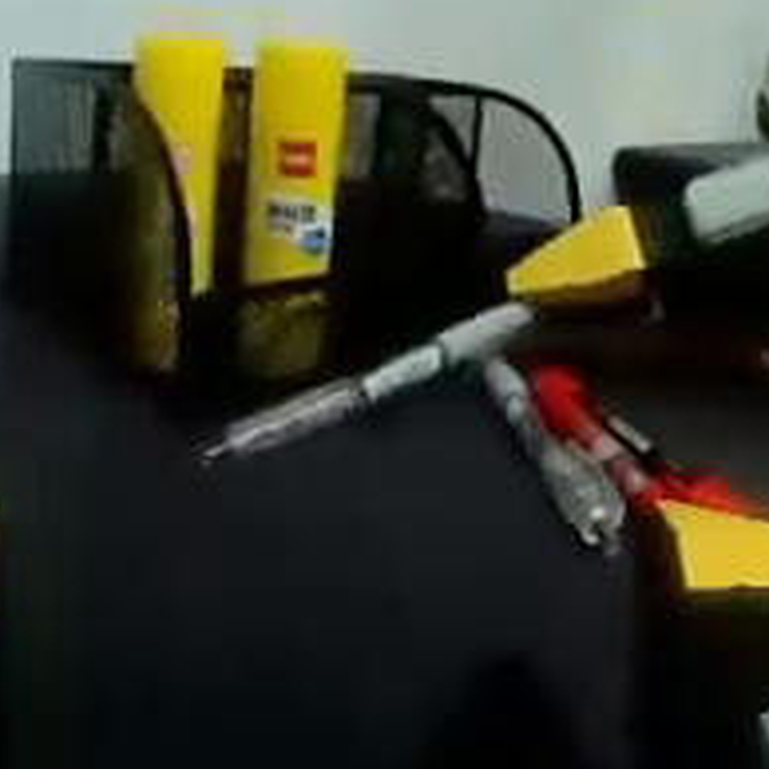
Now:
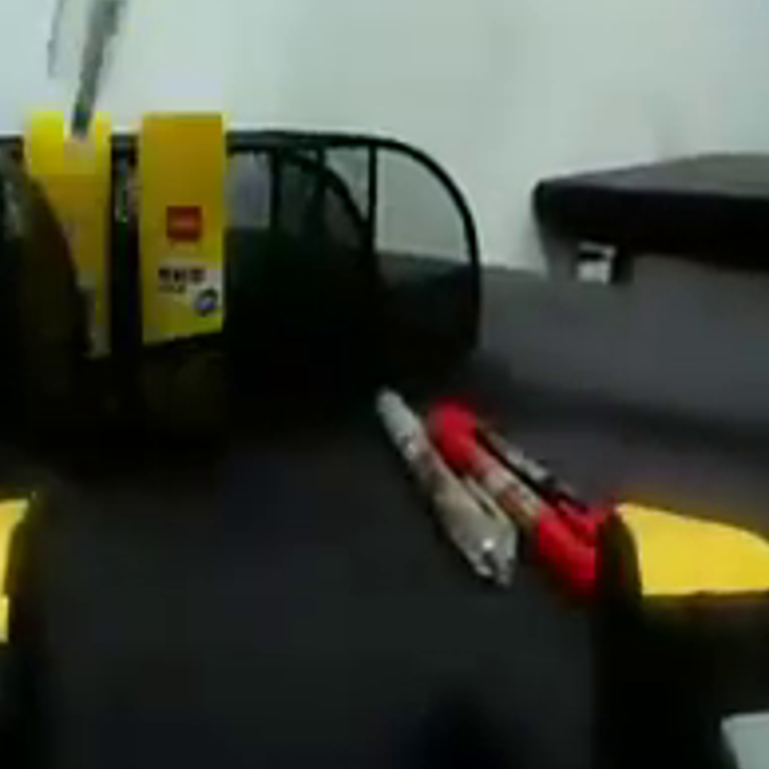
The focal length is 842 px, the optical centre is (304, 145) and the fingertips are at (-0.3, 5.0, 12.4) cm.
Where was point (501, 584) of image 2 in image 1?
[606, 554]
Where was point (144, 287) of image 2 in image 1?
[251, 223]
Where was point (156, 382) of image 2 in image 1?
[255, 323]
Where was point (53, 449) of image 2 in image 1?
[145, 386]
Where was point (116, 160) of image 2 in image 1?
[230, 91]
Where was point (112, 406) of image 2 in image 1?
[206, 346]
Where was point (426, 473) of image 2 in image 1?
[529, 436]
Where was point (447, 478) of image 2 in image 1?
[551, 442]
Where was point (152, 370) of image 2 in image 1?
[252, 310]
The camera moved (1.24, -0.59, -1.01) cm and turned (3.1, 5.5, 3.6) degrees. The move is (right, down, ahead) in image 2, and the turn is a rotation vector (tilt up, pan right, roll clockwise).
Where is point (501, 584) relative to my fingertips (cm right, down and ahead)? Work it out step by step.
Same point in image 1: (606, 554)
Lens distortion: too large to triangulate
Depth by eye ≈ 18.3 cm
Right of the camera ≈ 4.8 cm
Down from the camera ≈ 10.8 cm
From the fingertips = (right, down, depth) - fingertips = (4.8, 10.8, 18.3) - (-0.3, 5.0, 12.4) = (5.1, 5.8, 5.9) cm
Is that point where the fingertips would close? no
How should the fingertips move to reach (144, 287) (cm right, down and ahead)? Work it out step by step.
Same point in image 1: (251, 223)
Lens distortion: too large to triangulate
Depth by eye ≈ 27.9 cm
Right of the camera = (x - centre x) × depth / focal length = (144 - 304) × 27.9 / 842 = -5.3 cm
Down from the camera = (y - centre y) × depth / focal length = (287 - 145) × 27.9 / 842 = 4.7 cm
From the fingertips = (right, down, depth) - fingertips = (-5.3, 4.7, 27.9) - (-0.3, 5.0, 12.4) = (-5.0, -0.3, 15.5) cm
Is that point where the fingertips would close? no
